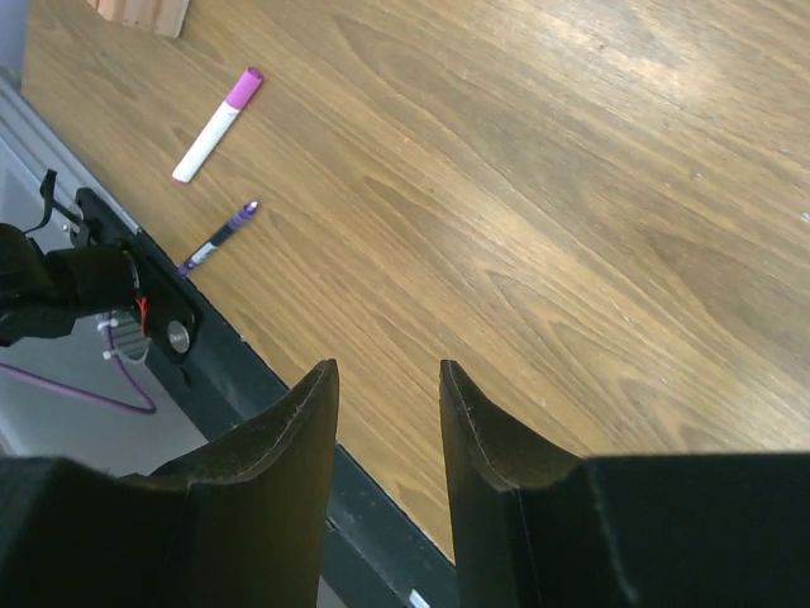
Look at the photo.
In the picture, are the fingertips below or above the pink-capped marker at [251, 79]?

The fingertips appear below the pink-capped marker at [251, 79] in the picture.

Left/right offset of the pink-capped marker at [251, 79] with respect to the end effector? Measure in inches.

Just about 4 in to the left.

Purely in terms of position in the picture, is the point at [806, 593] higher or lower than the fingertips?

In the picture, the point at [806, 593] appears lower than the fingertips.

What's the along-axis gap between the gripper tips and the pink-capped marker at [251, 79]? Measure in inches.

About 10 in.

